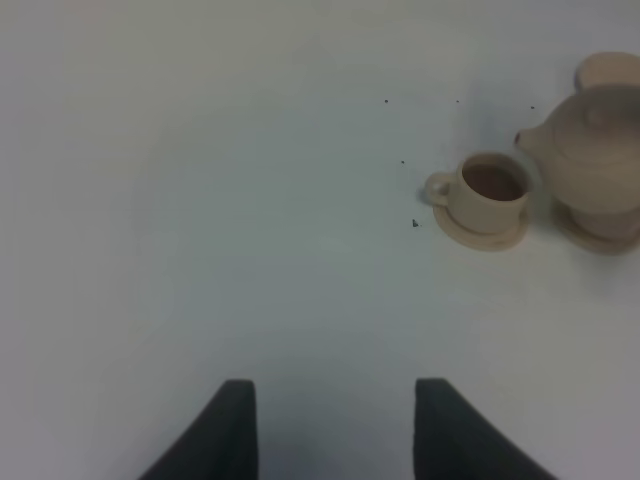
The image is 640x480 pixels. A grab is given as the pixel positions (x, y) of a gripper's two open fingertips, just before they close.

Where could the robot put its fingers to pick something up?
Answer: [[443, 169], [538, 233]]

